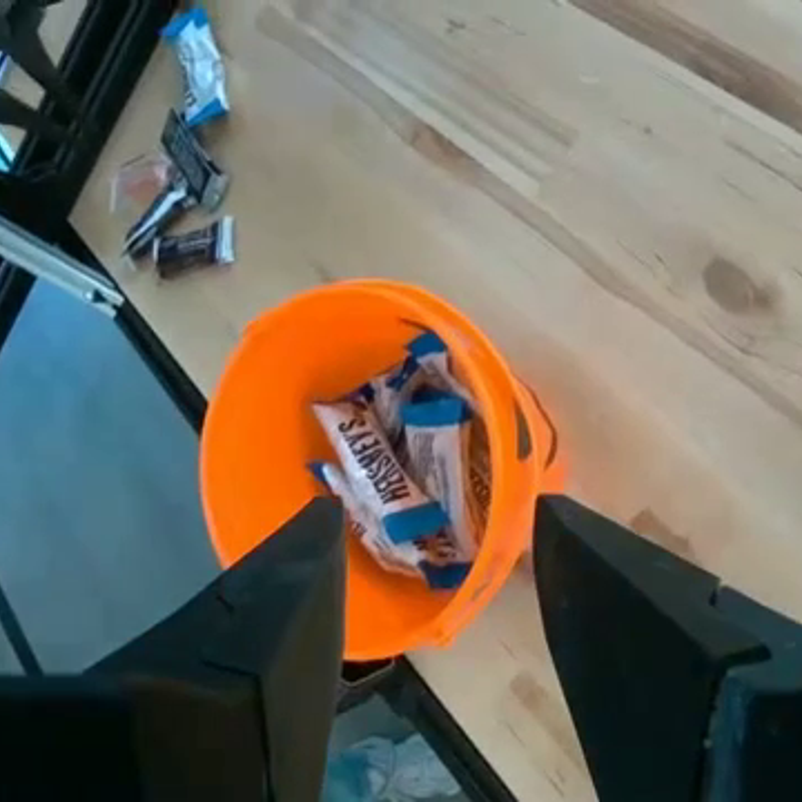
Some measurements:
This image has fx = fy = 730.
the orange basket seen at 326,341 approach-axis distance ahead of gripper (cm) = 23
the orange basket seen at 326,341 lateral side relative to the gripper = left
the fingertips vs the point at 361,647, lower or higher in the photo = higher
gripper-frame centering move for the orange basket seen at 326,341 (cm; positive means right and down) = -4, 4
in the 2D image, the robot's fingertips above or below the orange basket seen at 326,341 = below
